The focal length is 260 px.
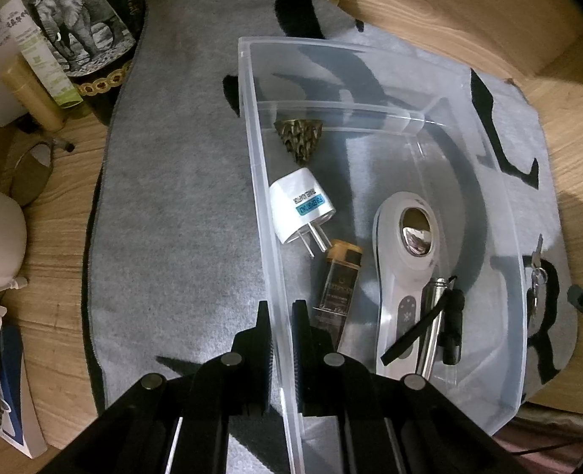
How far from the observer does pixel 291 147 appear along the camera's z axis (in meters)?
0.165

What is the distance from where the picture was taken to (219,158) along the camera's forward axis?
17.1cm

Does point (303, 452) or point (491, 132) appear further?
point (491, 132)

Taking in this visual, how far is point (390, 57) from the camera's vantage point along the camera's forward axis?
0.126 metres

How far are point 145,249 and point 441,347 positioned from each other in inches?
9.10

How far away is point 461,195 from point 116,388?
325 mm

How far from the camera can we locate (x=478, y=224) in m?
0.201

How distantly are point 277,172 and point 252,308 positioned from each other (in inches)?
3.61

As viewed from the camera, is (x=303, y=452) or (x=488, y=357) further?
(x=488, y=357)

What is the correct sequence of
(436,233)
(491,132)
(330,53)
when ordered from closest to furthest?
(330,53) → (436,233) → (491,132)

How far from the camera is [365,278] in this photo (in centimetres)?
17.1

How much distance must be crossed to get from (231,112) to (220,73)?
0.133 feet

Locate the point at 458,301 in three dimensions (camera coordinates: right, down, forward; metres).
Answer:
(0.126, 0.048, 0.162)

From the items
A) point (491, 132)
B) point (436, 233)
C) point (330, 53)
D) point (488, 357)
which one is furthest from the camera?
point (491, 132)

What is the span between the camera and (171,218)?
0.158m

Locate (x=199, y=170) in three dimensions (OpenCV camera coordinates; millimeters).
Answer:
(-63, -46, 167)

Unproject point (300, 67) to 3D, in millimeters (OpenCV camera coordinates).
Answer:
(6, -104, 134)

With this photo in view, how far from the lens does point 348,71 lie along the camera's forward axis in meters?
0.141

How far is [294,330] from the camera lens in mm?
97

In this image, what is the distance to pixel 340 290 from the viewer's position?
0.156 metres

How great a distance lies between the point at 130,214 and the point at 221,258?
2.90 inches

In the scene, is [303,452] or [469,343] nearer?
[303,452]
